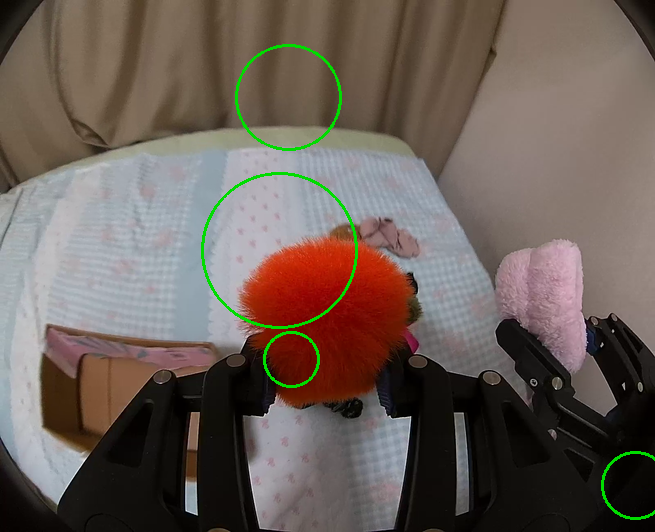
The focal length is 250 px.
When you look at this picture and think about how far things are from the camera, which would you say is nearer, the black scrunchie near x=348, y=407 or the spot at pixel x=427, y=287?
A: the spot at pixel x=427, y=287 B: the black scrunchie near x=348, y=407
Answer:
B
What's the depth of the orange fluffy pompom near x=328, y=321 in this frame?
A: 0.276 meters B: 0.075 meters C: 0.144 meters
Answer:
B
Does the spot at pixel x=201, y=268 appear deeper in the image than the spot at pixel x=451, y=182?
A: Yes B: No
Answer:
B
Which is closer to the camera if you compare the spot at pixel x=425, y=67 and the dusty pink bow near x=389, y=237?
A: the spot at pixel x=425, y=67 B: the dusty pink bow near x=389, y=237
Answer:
B
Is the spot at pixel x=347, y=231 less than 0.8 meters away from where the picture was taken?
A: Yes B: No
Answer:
A
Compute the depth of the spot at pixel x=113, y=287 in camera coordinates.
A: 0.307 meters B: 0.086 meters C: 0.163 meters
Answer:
A
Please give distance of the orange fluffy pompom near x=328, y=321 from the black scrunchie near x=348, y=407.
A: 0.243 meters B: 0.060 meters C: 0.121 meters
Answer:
A
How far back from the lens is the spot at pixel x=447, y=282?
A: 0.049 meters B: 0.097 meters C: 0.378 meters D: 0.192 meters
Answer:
C
